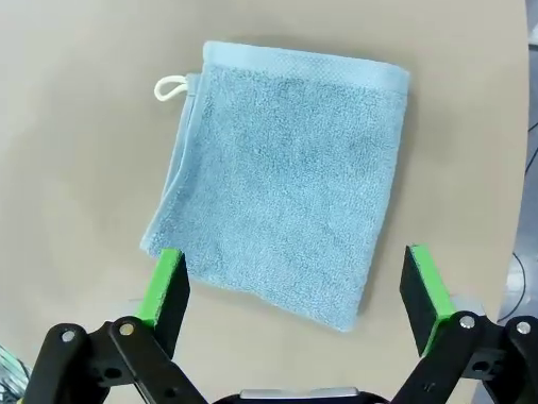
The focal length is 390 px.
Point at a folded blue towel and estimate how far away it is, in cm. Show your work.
Position in the image: (286, 181)
Endpoints: (245, 292), (315, 53)
Span in the image = √((315 − 245)² + (292 − 53)²) = 249 px
Physical span ≈ 18.0 cm
Depth = focal length × physical span ÷ span in the image = 390 × 18.0 ÷ 249 = 28.2 cm
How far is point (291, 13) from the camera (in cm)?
30.8
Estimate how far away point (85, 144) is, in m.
0.376
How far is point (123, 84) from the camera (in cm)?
36.1
